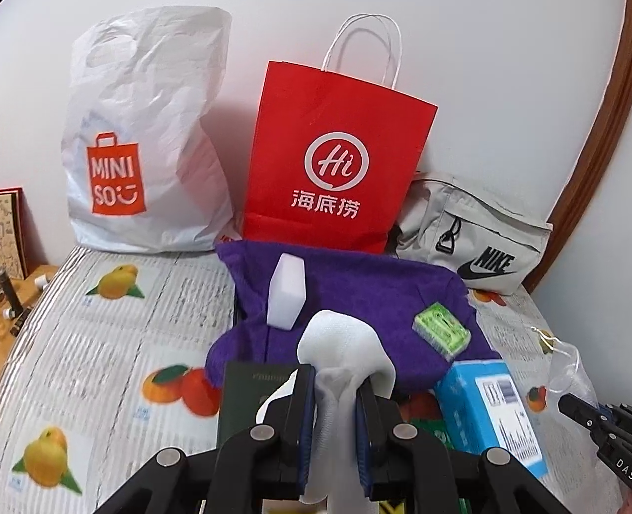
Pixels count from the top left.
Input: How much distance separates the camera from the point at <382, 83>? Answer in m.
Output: 0.446 metres
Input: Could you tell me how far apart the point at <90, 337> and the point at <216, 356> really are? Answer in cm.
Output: 16.4 centimetres
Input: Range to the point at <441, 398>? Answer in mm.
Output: 301 millimetres
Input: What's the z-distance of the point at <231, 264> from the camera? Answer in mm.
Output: 356 millimetres
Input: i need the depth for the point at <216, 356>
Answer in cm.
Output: 26.0 centimetres
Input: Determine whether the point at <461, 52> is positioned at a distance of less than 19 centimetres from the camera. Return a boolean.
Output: false
